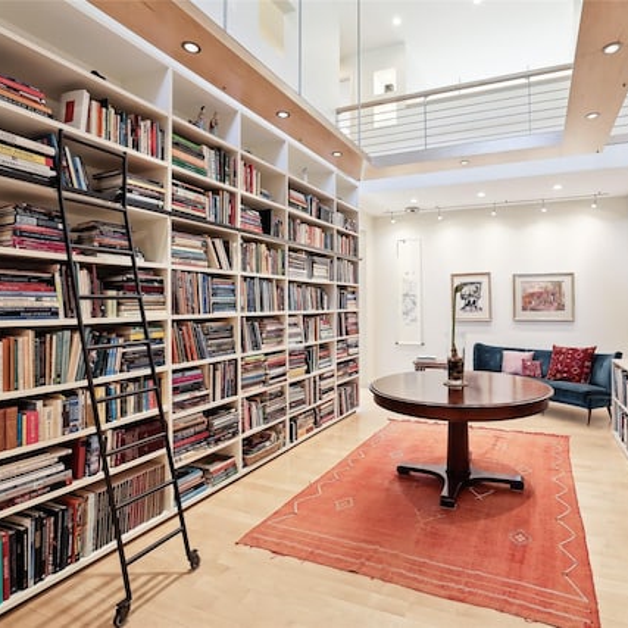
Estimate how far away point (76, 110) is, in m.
2.22
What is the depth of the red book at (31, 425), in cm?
192.8
